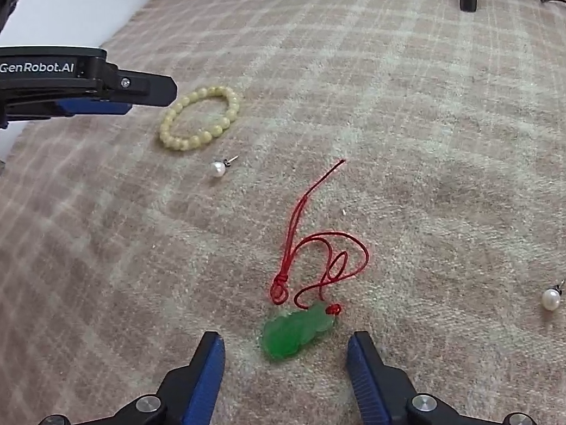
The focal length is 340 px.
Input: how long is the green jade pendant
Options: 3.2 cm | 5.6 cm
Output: 3.2 cm
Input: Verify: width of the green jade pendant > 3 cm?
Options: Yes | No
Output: No
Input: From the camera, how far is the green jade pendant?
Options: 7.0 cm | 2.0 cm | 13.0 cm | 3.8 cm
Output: 13.0 cm
